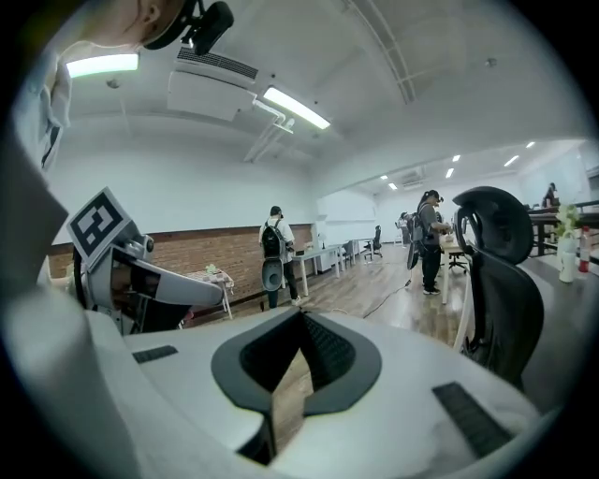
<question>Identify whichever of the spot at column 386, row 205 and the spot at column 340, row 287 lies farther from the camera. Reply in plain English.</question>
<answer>Of the pair the spot at column 386, row 205 and the spot at column 340, row 287, the one farther out is the spot at column 386, row 205.</answer>
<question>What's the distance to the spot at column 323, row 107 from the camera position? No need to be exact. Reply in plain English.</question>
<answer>Relative to the camera, the spot at column 323, row 107 sits at a depth of 6 feet.</answer>
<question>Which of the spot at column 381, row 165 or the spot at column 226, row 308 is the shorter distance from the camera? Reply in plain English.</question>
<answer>Between the spot at column 381, row 165 and the spot at column 226, row 308, the lens is nearest to the spot at column 226, row 308.</answer>
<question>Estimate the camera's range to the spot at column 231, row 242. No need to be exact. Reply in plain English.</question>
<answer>The z-distance from the camera to the spot at column 231, row 242 is 8 feet.</answer>
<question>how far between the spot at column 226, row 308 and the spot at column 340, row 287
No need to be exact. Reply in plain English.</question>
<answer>The distance separating the spot at column 226, row 308 and the spot at column 340, row 287 is roughly 7 feet.</answer>
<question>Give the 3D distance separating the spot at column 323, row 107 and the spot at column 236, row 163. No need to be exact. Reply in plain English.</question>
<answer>The segment joining the spot at column 323, row 107 and the spot at column 236, row 163 has a length of 6 feet.</answer>
